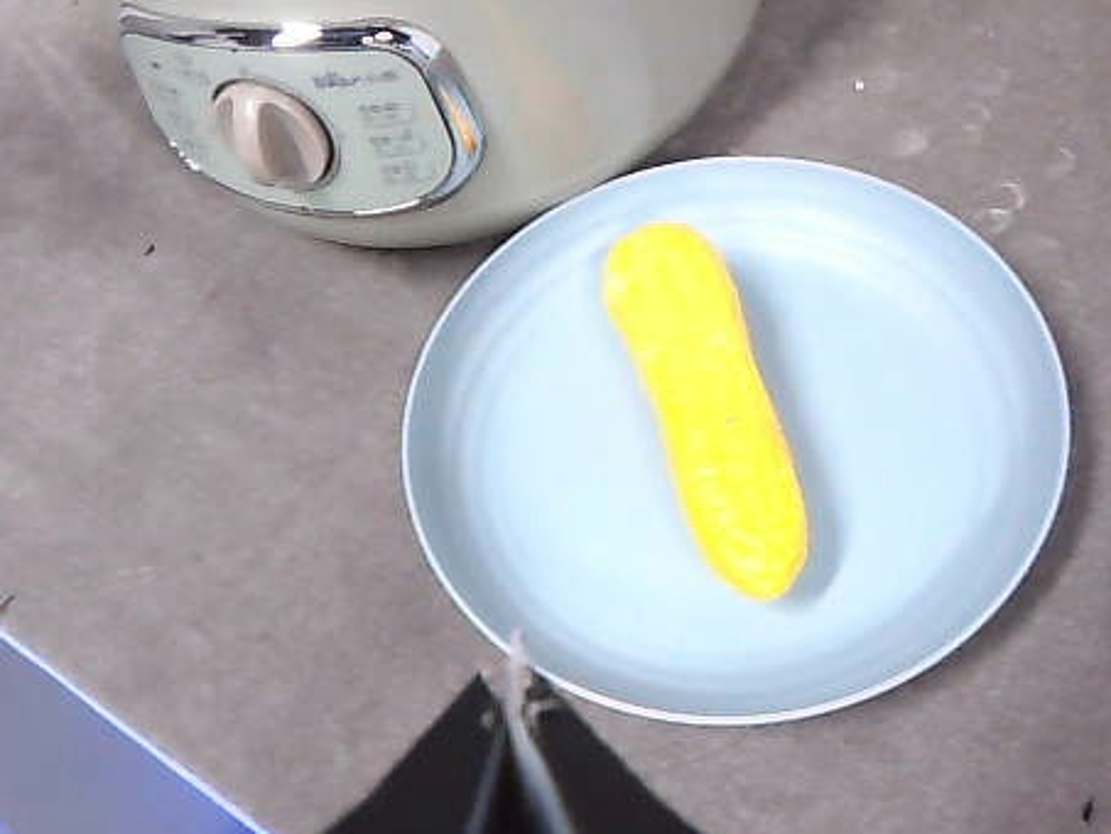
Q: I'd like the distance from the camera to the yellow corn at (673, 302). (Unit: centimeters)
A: 34.4 centimeters
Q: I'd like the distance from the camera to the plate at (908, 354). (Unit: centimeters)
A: 35.7 centimeters
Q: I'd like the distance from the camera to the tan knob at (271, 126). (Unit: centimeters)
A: 34.8 centimeters
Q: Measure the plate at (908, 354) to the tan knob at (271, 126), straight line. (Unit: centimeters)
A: 21.5 centimeters
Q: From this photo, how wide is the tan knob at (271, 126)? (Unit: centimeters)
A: 3.9 centimeters
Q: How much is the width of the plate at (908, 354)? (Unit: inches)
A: 7.8 inches
